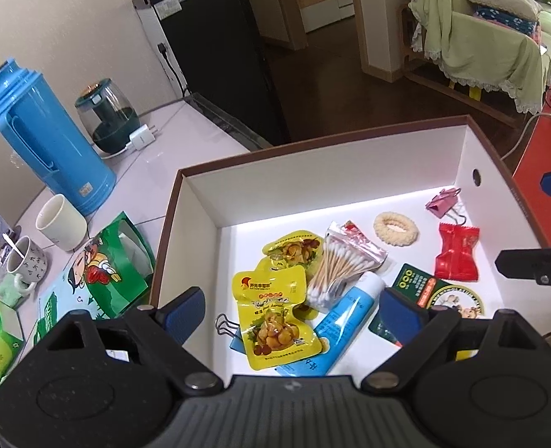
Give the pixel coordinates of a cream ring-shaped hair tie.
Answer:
[395,228]

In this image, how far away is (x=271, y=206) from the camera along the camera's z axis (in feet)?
1.310

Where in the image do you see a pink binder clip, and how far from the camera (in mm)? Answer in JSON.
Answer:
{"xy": [443, 203], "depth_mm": 345}

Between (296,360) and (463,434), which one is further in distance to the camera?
(296,360)

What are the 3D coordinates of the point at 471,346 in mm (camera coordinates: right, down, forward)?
(64, 41, 82)

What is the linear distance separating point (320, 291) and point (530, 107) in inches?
65.04

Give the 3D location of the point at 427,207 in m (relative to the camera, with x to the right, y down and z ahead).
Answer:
(0.193, -0.020, 0.361)

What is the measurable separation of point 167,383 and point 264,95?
1113mm

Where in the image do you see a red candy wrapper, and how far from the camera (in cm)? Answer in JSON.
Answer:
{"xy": [457, 253], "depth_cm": 29.6}

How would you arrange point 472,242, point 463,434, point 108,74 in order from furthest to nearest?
point 108,74, point 472,242, point 463,434

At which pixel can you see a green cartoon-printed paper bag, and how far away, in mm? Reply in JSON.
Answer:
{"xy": [111, 267], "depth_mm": 355}

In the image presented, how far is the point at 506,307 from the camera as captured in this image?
0.256 metres

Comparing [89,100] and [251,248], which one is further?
[89,100]

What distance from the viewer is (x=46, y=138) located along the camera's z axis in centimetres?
42.6

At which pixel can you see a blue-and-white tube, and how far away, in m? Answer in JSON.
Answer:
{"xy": [339, 325], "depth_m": 0.292}

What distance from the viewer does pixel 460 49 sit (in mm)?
1272

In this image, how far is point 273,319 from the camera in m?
0.300

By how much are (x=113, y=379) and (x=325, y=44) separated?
291.5cm

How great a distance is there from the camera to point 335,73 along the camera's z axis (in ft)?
6.788

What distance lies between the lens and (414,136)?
0.307 m

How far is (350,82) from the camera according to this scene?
1.939 metres

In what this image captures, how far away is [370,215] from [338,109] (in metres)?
1.575
